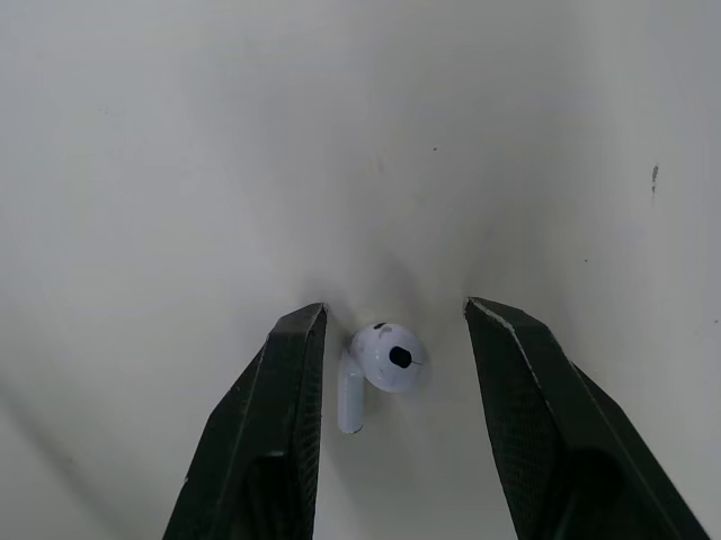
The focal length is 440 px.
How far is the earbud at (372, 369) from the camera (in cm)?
10.4
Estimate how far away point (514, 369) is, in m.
0.07
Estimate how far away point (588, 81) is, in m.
0.09
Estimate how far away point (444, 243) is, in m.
0.10
